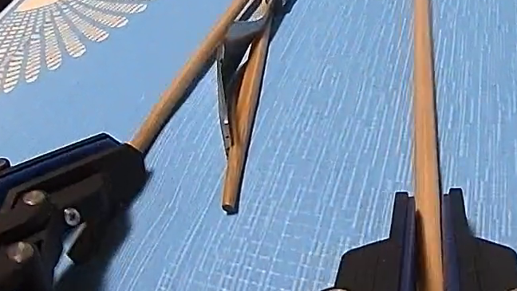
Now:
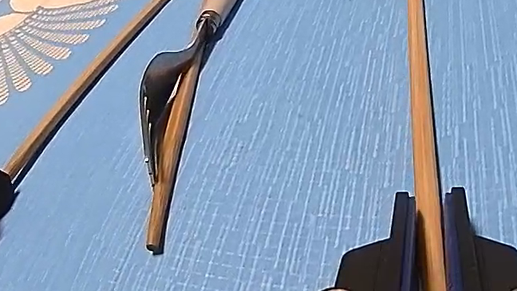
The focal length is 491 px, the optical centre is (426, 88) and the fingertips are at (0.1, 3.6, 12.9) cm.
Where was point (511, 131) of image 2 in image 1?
out of view
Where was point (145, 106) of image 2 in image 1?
[220, 71]
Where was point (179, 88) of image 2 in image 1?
[250, 56]
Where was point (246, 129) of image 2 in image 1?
[320, 97]
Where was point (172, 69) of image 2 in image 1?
[243, 38]
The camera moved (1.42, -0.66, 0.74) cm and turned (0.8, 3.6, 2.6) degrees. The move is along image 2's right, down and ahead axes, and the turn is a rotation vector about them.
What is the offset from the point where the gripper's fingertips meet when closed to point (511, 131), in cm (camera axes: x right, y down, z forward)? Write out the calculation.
Same point in image 1: out of view, so can't triangulate
Estimated depth ≈ 15.4 cm
Right of the camera = (x - centre x) · depth / focal length = (511 - 426) · 15.4 / 491 = 2.7 cm
Down from the camera = (y - centre y) · depth / focal length = (131 - 88) · 15.4 / 491 = 1.3 cm
Offset = (right, down, depth) - fingertips = (2.7, 1.3, 15.4) - (0.1, 3.6, 12.9) = (2.6, -2.3, 2.5) cm
Between the fingers? no
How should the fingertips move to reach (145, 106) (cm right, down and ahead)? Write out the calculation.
Same point in image 1: (220, 71)
Lens distortion: too large to triangulate
Estimated depth ≈ 15.6 cm
Right of the camera ≈ -10.1 cm
Down from the camera ≈ 0.6 cm
Offset = (right, down, depth) - fingertips = (-10.1, 0.6, 15.6) - (0.1, 3.6, 12.9) = (-10.2, -3.0, 2.7) cm
Between the fingers? no
